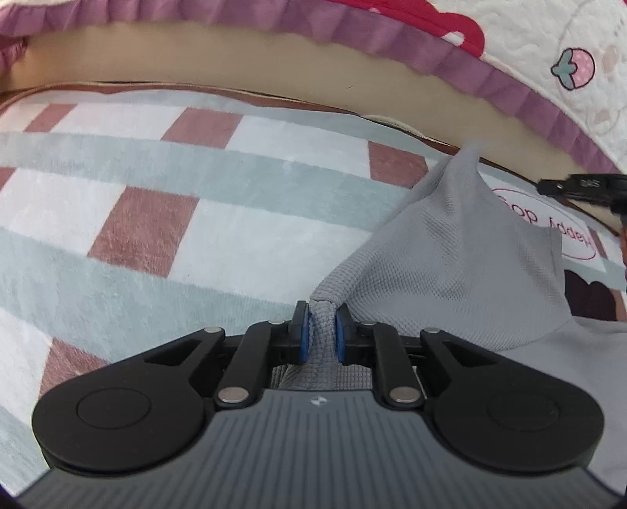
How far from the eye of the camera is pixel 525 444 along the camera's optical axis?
3.7 cm

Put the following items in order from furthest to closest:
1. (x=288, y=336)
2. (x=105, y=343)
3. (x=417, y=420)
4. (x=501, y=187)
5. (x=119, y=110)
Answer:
1. (x=501, y=187)
2. (x=119, y=110)
3. (x=105, y=343)
4. (x=288, y=336)
5. (x=417, y=420)

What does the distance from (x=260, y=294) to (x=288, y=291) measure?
0.060 ft

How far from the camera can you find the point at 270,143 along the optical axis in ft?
0.886

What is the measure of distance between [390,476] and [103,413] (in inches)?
2.42

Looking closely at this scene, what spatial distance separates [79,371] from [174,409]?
143 millimetres

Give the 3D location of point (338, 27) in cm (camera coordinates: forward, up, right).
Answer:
(24.0, 22.5, 2.6)

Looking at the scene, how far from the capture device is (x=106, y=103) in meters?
0.273

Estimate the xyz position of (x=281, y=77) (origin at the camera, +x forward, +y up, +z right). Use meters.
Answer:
(0.303, 0.198, -0.037)

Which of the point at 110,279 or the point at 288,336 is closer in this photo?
the point at 288,336

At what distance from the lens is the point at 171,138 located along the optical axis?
251 mm

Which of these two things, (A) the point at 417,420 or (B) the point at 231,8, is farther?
(B) the point at 231,8

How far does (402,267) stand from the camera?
7.13 inches

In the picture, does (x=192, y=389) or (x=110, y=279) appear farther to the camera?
(x=110, y=279)

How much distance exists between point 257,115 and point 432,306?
25.6cm

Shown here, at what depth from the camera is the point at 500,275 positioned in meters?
0.201

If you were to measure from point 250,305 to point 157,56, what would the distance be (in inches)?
13.41

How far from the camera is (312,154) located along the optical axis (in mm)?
271

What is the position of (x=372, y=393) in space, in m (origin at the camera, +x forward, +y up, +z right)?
(0.062, -0.035, 0.014)

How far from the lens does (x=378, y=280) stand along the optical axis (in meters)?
0.175

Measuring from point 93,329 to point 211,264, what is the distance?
9.5 cm

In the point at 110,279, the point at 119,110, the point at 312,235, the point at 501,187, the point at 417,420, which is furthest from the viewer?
the point at 501,187

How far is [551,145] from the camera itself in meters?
0.288
